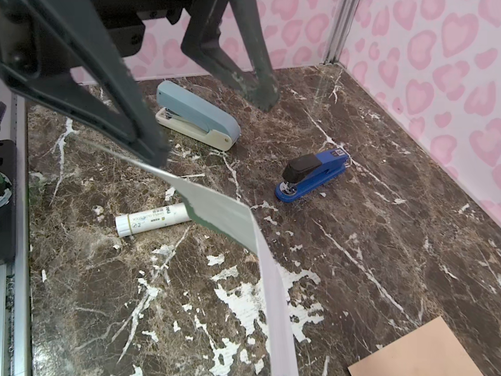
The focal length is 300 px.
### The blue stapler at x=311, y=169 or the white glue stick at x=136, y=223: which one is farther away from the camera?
the blue stapler

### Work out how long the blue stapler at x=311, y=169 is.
14 cm

